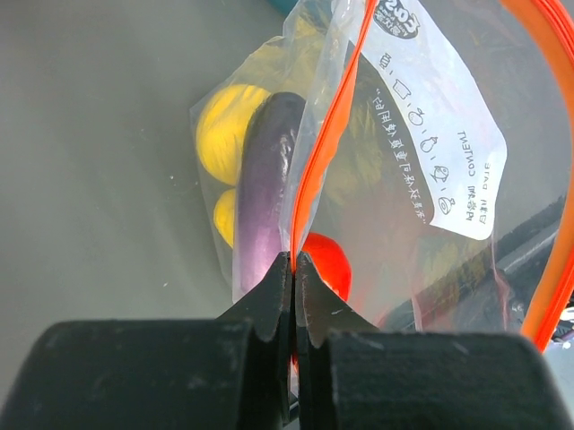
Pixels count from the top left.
From where the picture was taken, the surface at 97,122 is about 28 cm away.
The straight-line distance between the surface at 97,122 and the surface at 327,233 is 23 cm.
The photo places the surface at 118,272 at a depth of 29 cm.
In the real scene, the surface at 84,78 and the surface at 499,218 are separated by 48 cm, point to point.
Comparing how far the surface at 514,251 and the surface at 327,233 are from the camera, the farther is the surface at 514,251.
